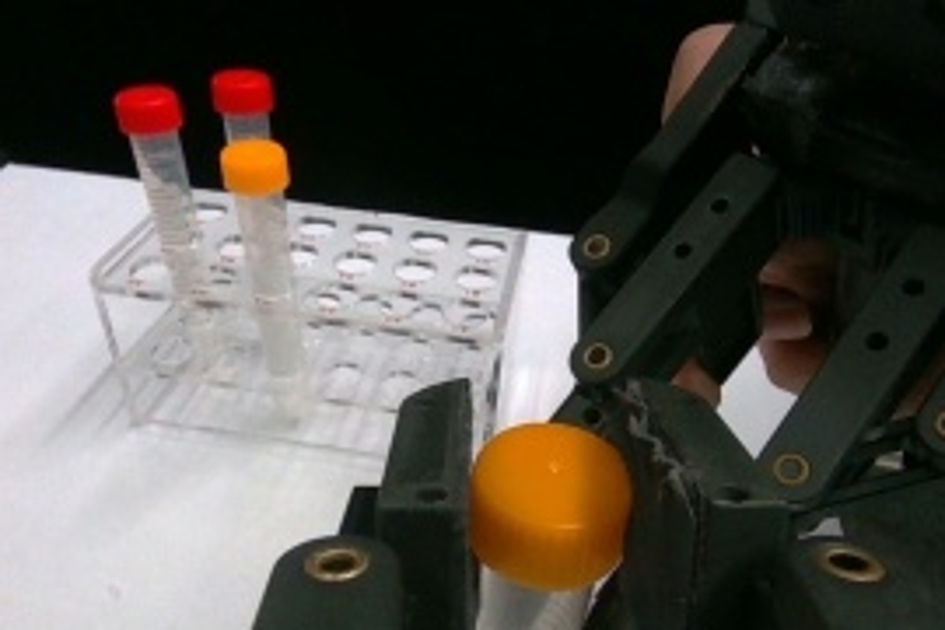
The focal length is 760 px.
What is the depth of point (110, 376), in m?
0.345
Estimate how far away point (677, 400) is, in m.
0.095
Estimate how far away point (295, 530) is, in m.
0.283
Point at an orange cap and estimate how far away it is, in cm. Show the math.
Pixel: (551, 481)
Opposite edges: (549, 425), (549, 589)
Span in pixels = 589 - 425 = 164 px
Real span: about 2.1 cm
Distance from the camera = focal length * real span / span in pixels = 760 * 2.1 / 164 = 9.7 cm
